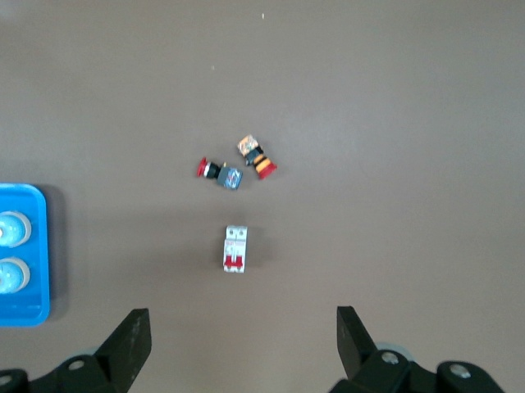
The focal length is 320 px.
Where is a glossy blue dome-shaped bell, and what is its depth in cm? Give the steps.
Position in the image: (15, 225)
Edges: (15, 212), (15, 246)
Span in pixels = 246 - 212 = 34 px
Physical span ~ 6.2 cm
Depth = focal length * physical span / span in pixels = 320 * 6.2 / 34 = 58.4 cm
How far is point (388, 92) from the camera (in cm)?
57.7
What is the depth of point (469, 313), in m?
0.618
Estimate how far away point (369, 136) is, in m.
0.585
